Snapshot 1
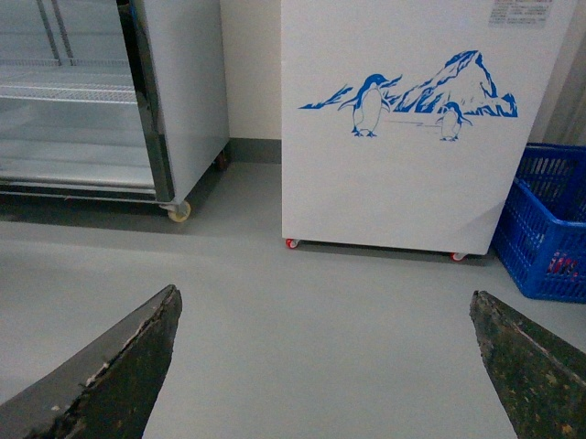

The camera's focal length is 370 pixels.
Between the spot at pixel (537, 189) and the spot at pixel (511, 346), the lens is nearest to the spot at pixel (511, 346).
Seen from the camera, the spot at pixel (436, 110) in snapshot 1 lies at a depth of 0.72 m.
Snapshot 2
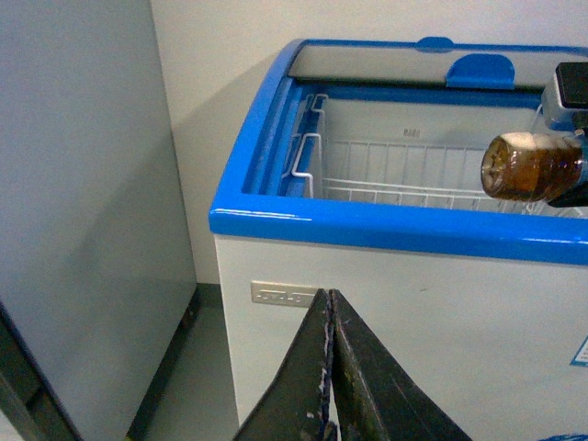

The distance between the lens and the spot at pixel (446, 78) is 0.47 m.
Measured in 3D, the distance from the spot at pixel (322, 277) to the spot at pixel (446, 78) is 0.33 m.
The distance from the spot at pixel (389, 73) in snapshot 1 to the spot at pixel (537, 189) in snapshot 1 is 0.61 m.
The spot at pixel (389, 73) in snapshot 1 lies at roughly 0.70 m from the camera.
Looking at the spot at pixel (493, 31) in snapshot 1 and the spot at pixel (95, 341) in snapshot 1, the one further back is the spot at pixel (493, 31) in snapshot 1.
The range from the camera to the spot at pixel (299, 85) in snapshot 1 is 0.74 m.
